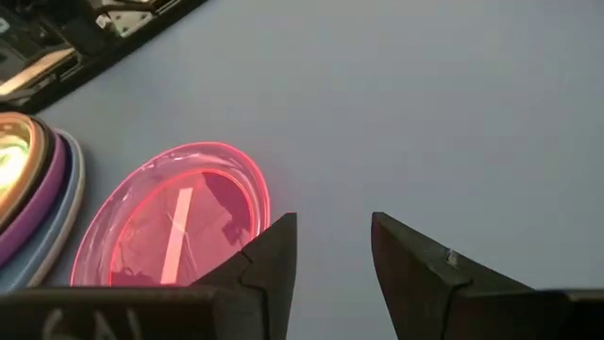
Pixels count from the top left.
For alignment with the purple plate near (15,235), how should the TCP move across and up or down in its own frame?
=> left: 23 cm and down: 7 cm
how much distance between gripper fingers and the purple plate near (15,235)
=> approx 26 cm
